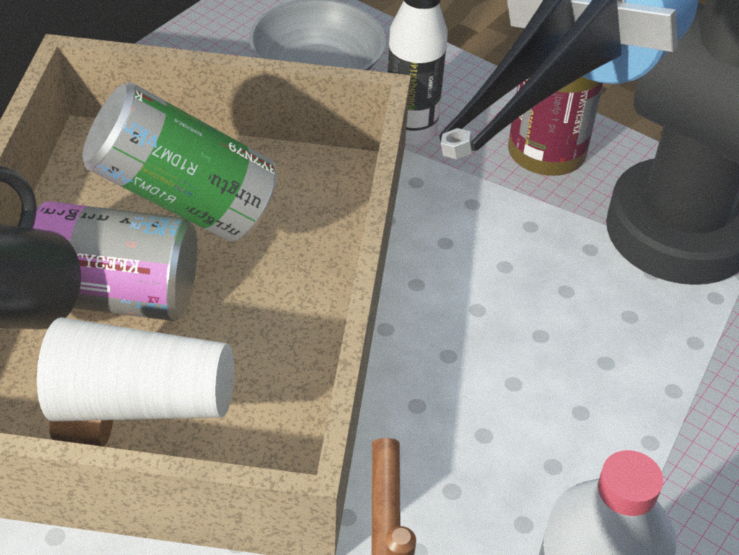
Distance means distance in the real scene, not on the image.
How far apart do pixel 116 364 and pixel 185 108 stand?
1.105 ft

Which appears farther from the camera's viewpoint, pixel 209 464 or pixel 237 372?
pixel 237 372

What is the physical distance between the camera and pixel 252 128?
101.4 centimetres

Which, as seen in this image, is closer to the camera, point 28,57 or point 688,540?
point 688,540

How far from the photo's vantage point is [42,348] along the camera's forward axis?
0.737m

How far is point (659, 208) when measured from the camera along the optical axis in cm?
91.9

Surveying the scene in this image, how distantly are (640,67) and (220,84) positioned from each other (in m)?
0.465

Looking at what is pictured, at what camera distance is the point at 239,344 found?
2.844ft

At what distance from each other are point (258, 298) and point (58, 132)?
9.78 inches

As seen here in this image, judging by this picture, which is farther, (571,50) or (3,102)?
(3,102)

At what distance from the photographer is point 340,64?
3.583ft

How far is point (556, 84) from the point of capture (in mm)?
563

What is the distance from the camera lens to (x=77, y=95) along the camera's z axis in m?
1.013

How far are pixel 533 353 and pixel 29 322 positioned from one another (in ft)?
1.156

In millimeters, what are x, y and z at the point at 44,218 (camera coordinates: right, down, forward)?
(-226, -41, 841)

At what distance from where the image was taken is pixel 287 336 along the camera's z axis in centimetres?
87.4

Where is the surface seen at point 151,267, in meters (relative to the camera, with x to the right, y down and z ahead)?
(-0.149, -0.007, 0.827)

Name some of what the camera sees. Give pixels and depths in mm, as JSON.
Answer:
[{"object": "cup", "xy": [130, 374], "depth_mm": 731}, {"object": "bowl", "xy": [319, 35], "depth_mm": 1113}]
